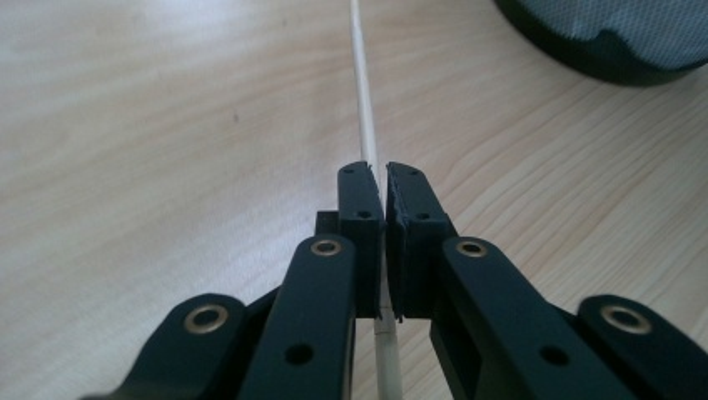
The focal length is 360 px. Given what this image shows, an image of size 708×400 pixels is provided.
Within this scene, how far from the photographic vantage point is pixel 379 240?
87 mm

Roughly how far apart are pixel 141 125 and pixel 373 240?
6.05 inches

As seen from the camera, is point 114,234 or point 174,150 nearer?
point 114,234

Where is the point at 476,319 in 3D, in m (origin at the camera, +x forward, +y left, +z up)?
(0.060, -0.020, -0.020)

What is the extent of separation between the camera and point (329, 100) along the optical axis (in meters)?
0.208

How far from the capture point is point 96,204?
0.161 metres

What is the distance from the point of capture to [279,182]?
0.595ft

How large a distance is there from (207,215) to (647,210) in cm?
24.7

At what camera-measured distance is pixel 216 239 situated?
16.4 centimetres

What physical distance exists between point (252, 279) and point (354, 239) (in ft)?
0.293

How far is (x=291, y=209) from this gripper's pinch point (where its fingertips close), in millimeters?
76

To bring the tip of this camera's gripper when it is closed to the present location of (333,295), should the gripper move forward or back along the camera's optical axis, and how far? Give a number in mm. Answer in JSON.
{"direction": "back", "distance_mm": 48}

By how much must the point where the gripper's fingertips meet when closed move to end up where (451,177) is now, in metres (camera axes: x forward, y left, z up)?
(0.089, -0.044, 0.015)

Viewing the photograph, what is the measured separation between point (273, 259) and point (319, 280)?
10.3cm

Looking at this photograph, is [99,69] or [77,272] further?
[99,69]

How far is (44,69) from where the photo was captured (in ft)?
0.607

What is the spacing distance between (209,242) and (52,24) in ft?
0.515

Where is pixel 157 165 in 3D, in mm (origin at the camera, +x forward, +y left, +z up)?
(174, 95, 17)

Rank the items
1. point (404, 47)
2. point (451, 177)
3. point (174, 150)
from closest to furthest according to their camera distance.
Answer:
point (174, 150)
point (451, 177)
point (404, 47)

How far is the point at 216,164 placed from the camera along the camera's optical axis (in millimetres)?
179

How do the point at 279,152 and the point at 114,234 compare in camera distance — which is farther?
the point at 279,152

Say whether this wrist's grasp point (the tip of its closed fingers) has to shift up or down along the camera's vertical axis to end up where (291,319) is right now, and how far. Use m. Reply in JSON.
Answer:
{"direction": "down", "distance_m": 0.017}

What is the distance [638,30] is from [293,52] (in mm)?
217

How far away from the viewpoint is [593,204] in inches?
8.25

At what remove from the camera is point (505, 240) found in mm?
189

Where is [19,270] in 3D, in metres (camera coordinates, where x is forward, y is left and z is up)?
(0.145, 0.135, -0.028)

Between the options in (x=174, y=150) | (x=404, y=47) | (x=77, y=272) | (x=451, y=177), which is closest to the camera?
(x=77, y=272)
